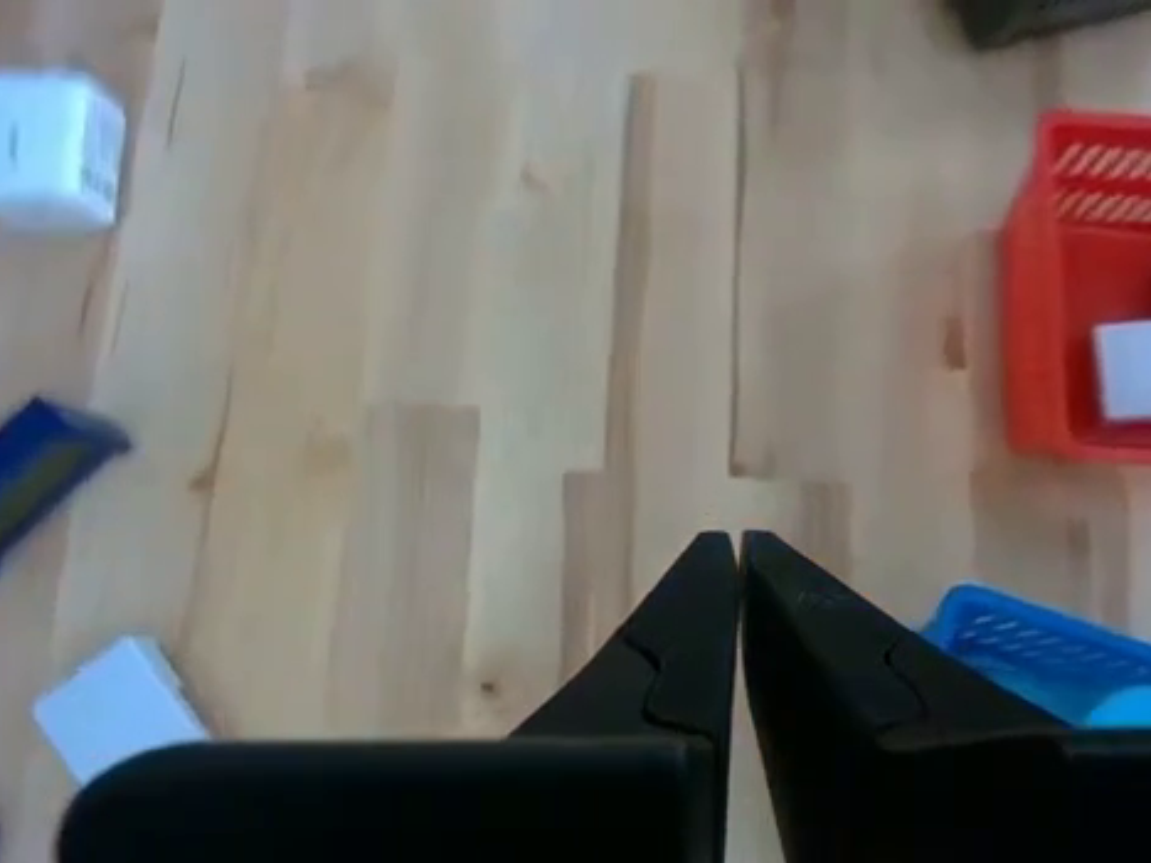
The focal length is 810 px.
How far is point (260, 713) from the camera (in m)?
0.26
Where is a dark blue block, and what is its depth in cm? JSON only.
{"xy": [50, 445], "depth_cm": 24.7}
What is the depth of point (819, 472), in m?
0.29
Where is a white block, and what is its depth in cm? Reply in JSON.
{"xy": [45, 119], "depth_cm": 26.4}
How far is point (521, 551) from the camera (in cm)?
27.5
